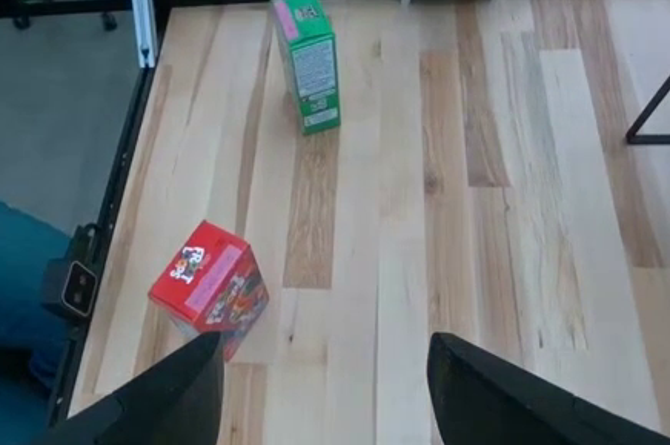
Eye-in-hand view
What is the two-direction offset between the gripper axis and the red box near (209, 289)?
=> Left 63 millimetres, down 80 millimetres
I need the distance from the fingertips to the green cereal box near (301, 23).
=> 422 millimetres
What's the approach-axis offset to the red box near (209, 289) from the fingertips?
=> 231 millimetres
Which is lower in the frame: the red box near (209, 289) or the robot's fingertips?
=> The robot's fingertips
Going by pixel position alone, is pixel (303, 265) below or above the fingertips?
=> Above
